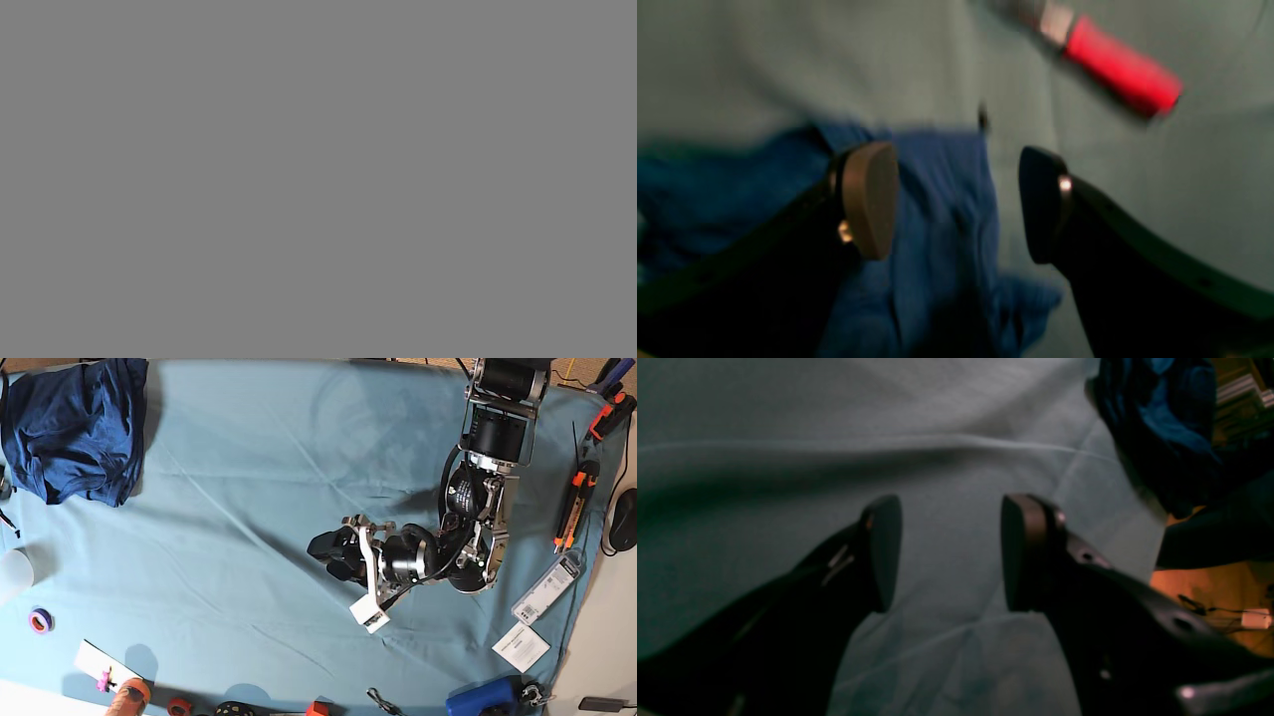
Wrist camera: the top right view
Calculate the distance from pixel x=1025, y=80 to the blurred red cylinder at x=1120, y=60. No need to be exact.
64 mm
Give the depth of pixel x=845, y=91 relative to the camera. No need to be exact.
183 mm
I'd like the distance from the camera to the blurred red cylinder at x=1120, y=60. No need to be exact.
182 mm
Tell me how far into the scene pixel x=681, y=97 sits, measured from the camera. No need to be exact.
182 mm
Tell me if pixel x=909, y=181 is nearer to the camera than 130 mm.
no
